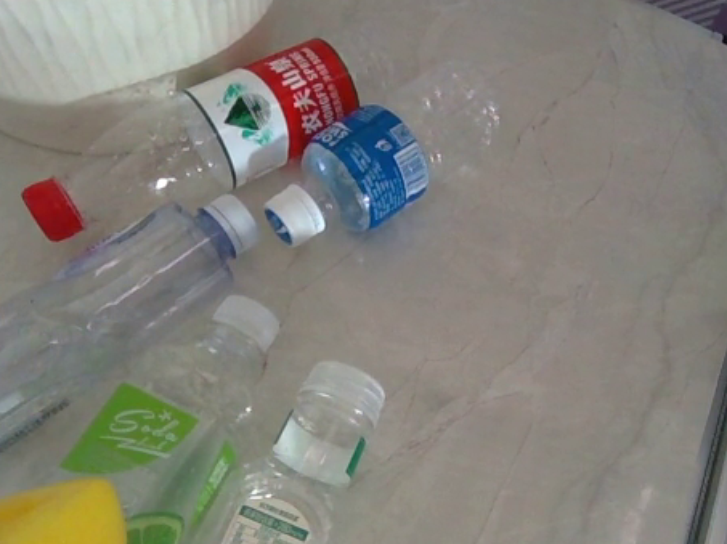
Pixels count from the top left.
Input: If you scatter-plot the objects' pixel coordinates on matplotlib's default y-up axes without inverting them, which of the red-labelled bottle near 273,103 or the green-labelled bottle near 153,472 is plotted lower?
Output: The red-labelled bottle.
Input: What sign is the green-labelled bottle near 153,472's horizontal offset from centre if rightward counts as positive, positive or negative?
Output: Negative.
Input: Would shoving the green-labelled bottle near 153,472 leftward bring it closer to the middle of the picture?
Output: No.
